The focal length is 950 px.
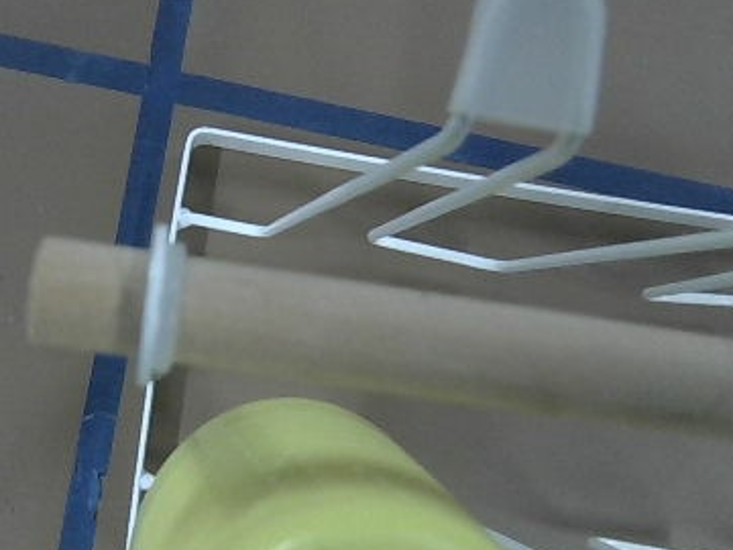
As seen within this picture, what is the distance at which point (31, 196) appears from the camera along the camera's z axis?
277 mm

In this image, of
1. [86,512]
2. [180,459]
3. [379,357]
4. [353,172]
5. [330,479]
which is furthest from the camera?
[353,172]

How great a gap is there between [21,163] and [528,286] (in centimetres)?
15.9

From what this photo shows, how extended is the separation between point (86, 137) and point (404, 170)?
9.6 centimetres

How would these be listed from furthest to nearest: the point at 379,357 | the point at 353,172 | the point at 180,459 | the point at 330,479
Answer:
1. the point at 353,172
2. the point at 180,459
3. the point at 330,479
4. the point at 379,357

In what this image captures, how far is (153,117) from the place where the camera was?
0.940ft

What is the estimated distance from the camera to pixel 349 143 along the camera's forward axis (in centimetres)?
29.7

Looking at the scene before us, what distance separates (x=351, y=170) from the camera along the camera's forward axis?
295mm

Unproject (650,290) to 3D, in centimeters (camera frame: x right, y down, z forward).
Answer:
(8.9, 0.5, 30.9)

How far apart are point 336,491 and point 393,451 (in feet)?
0.145

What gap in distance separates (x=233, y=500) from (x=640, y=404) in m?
0.060

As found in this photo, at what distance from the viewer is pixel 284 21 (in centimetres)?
29.9

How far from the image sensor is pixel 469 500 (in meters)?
0.291

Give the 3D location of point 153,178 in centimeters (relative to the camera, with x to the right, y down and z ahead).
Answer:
(-6.4, -2.9, 28.4)

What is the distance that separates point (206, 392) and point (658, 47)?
7.14 inches

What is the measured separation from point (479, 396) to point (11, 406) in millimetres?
192

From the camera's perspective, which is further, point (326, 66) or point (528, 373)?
point (326, 66)

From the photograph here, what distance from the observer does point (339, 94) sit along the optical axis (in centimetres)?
29.9

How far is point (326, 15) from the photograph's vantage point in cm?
30.2

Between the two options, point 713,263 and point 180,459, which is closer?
point 180,459

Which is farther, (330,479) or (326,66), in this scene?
(326,66)

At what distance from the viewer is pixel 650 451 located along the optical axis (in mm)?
303

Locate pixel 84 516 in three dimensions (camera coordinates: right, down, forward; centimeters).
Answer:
(-8.3, 7.1, 26.8)
